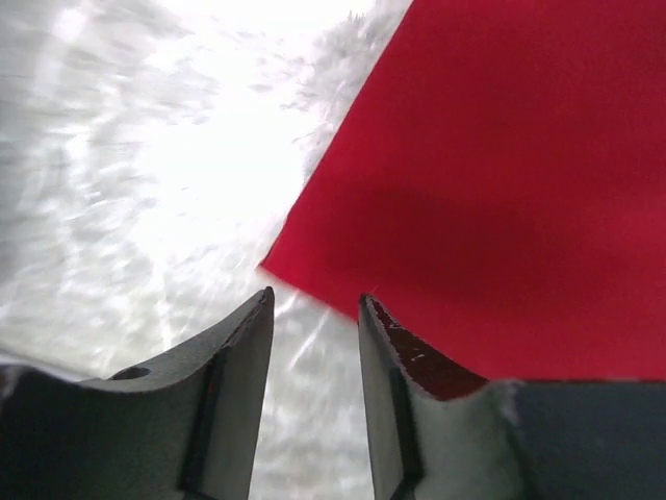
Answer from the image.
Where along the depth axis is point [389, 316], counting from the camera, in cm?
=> 11.8 centimeters.
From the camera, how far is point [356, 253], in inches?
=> 7.7 inches.
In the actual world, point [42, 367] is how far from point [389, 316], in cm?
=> 24.1 centimeters.
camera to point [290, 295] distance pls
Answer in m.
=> 0.216 meters.
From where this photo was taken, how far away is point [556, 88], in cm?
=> 15.3 centimeters.
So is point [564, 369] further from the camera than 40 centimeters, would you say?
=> No.
